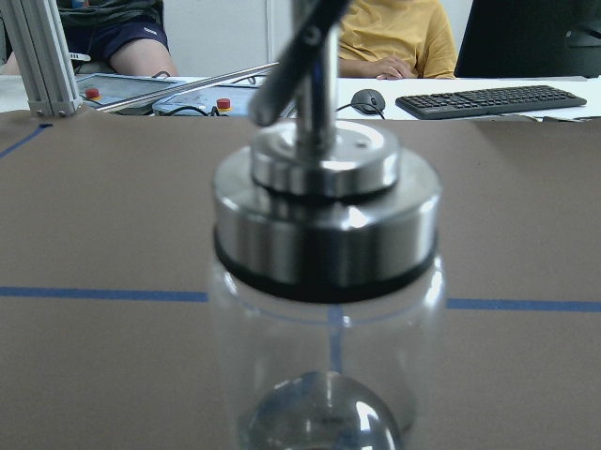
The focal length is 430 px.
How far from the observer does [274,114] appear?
8.8 cm

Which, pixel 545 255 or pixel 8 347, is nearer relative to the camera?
pixel 8 347

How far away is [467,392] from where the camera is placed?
0.794ft

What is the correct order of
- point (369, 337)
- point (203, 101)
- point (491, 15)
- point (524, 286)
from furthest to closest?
point (203, 101) > point (491, 15) > point (524, 286) > point (369, 337)

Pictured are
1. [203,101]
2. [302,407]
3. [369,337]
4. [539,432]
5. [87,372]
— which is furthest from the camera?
[203,101]

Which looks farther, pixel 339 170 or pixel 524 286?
pixel 524 286

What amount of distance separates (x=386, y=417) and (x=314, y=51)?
0.414 ft

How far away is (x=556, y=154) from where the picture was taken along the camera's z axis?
0.54 meters

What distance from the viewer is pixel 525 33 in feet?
2.26

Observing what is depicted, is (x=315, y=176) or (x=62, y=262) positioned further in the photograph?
(x=62, y=262)

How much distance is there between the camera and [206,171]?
19.26 inches

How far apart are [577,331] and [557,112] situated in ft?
2.87

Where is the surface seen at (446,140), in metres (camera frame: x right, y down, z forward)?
(0.192, -0.111, 0.575)

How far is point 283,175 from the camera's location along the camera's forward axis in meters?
0.09

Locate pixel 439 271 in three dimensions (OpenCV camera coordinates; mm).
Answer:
(106, 37, 335)

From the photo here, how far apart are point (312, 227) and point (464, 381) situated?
0.673ft

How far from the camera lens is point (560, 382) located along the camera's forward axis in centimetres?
24.8

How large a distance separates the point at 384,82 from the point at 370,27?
1.154 ft

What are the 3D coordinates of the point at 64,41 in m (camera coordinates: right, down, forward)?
(-0.329, -0.253, 0.600)

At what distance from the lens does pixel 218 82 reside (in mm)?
1001

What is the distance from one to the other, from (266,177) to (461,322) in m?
0.24

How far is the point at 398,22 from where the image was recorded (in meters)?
1.46
